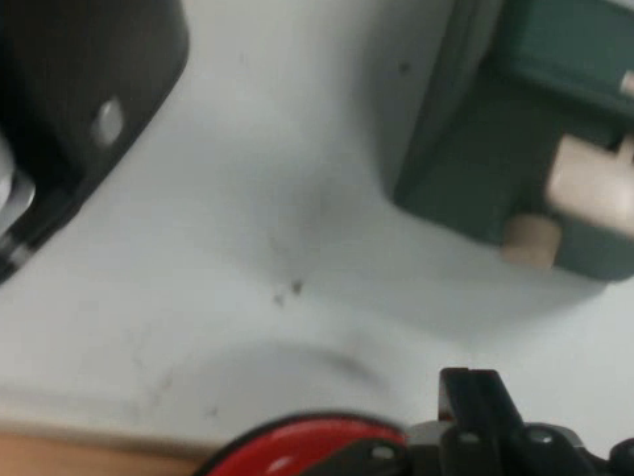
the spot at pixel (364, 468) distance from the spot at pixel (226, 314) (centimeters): 28.3
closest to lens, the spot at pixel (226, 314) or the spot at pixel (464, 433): spot at pixel (464, 433)
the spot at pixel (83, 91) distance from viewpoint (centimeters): 34.8
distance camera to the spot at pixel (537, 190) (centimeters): 35.5
